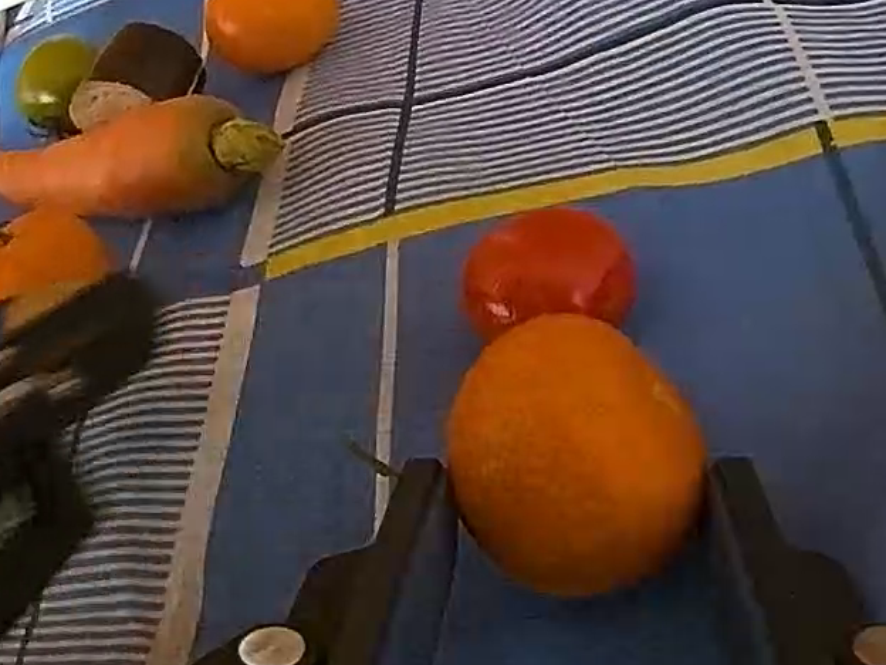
Is the large orange near (574,452) wider than 2 cm across?
(a) No (b) Yes
b

To be placed on the red tomato near (558,260), does the large orange near (574,452) have to go down or up in the frame?
(a) down (b) up
b

